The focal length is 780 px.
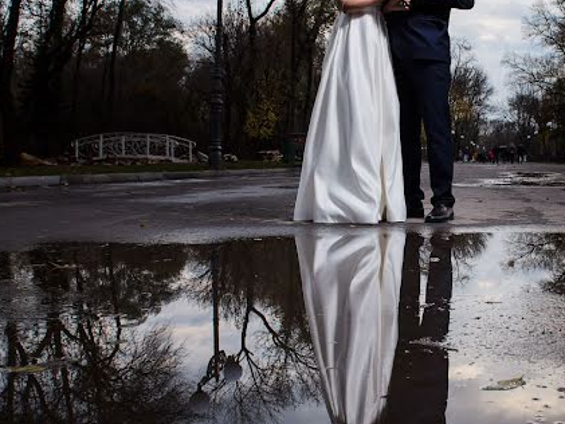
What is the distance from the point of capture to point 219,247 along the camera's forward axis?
439cm

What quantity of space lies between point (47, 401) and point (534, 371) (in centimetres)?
111

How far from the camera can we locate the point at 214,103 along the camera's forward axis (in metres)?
22.8

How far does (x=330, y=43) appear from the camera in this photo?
5.63 metres

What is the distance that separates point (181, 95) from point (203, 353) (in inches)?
1874

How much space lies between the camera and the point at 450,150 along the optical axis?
574 cm

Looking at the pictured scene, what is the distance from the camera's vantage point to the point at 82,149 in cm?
3026

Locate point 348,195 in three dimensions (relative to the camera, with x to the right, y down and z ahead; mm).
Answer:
(459, -116, 5438)

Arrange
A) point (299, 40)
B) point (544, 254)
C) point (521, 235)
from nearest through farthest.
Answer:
point (544, 254), point (521, 235), point (299, 40)

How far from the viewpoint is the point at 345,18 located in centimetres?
563

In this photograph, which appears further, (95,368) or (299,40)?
(299,40)

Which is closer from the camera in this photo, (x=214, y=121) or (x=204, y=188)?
(x=204, y=188)

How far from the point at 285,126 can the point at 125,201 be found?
43.6 m

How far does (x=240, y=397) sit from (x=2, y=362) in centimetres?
71

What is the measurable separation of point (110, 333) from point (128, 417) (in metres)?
0.81

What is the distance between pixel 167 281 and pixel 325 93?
8.66 ft

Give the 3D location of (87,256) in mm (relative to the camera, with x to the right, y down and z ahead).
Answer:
(-969, 226, 4151)

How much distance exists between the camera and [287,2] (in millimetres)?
43476

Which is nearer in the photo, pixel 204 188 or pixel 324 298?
pixel 324 298

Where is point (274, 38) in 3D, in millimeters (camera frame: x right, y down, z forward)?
(-456, -11133, 50698)

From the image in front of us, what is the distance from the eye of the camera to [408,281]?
10.5 feet

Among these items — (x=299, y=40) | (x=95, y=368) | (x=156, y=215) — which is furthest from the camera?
(x=299, y=40)

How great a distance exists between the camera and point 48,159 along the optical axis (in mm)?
28555
